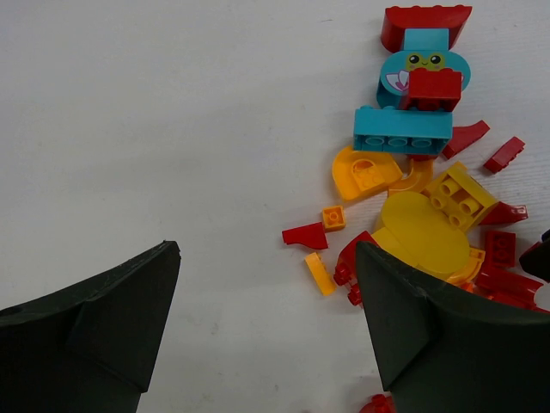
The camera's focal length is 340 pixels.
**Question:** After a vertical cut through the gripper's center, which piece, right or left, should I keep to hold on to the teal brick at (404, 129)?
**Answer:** right

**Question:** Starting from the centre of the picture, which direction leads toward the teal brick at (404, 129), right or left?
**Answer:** right

